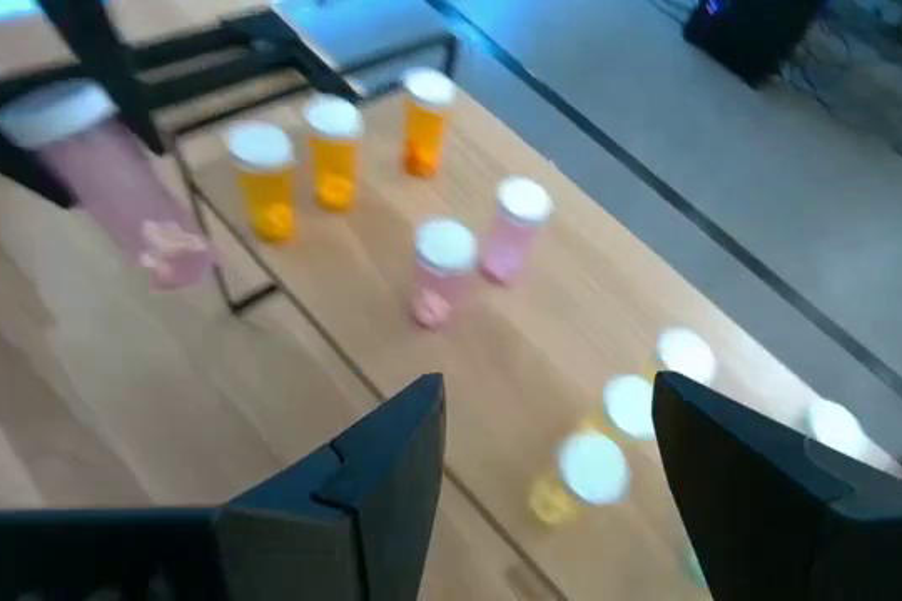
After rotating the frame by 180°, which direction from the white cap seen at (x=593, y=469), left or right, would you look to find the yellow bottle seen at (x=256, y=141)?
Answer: right
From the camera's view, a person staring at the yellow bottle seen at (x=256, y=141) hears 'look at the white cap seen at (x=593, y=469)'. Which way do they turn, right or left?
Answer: right
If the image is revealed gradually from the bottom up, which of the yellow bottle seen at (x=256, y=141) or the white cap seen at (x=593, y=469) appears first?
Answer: the white cap
